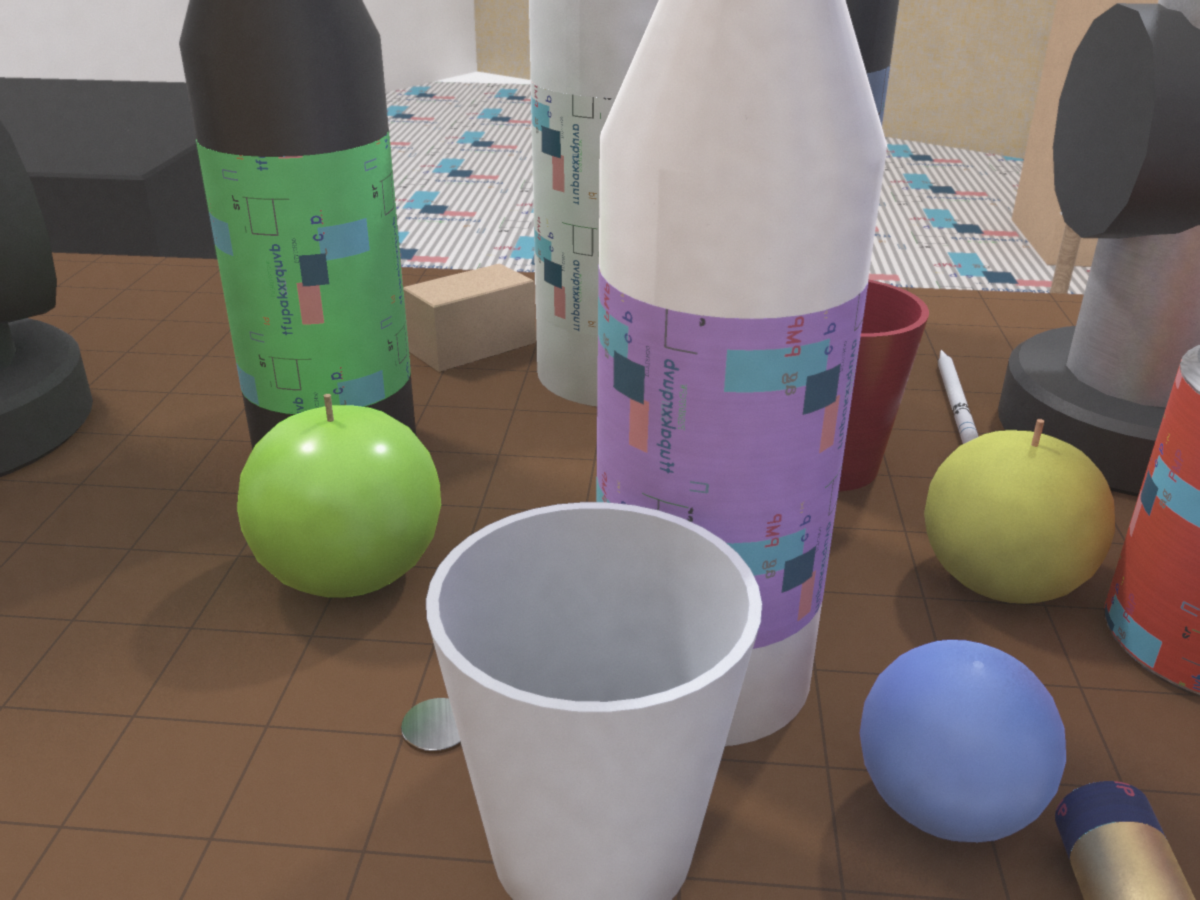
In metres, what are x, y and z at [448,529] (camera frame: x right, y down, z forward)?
(-0.064, 0.034, 0.451)

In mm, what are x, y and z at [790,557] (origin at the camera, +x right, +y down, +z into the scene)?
(56, 32, 313)

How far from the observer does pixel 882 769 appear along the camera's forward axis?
0.982 ft

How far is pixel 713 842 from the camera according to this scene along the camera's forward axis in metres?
0.31

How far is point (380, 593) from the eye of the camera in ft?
1.35

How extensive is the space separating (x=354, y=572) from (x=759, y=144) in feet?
0.70

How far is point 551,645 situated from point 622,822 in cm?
6.8

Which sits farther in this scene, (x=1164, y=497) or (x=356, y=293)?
(x=356, y=293)

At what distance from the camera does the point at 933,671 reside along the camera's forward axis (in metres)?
0.30

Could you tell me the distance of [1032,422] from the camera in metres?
0.50

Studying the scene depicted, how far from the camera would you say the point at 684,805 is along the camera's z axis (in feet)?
0.87

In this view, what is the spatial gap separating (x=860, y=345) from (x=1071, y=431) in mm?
122

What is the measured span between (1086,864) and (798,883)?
0.08 meters

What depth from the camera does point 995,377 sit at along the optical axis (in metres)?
0.58

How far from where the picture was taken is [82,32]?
344.3 centimetres

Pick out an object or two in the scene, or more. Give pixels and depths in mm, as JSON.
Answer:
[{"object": "box", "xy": [470, 316], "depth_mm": 579}, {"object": "ball", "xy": [963, 741], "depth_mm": 283}]

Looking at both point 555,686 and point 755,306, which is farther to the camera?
point 555,686

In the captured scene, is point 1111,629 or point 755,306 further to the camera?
point 1111,629
